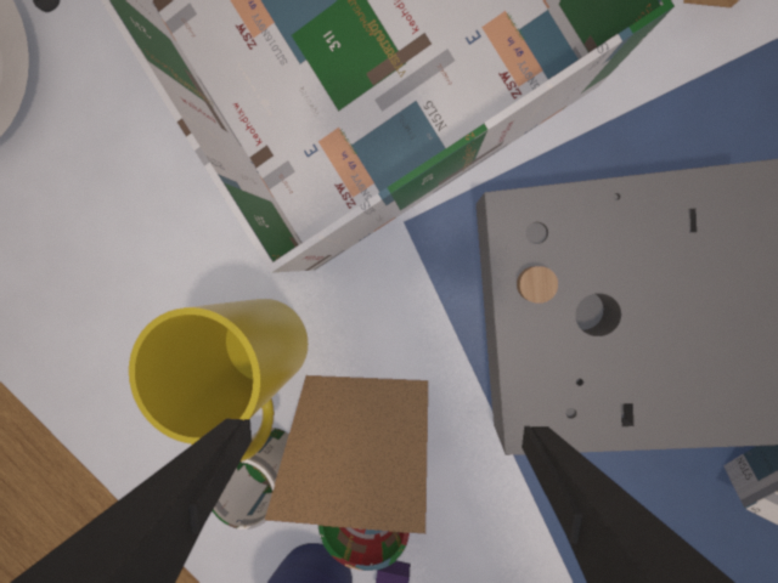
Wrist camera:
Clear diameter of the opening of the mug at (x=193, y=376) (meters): 0.079 meters
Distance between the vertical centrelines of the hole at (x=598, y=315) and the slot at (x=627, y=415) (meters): 0.073 meters
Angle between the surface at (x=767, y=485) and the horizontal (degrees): 90°
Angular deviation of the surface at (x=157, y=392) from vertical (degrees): 2°
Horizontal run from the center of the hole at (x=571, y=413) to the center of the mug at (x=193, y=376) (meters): 0.248 meters
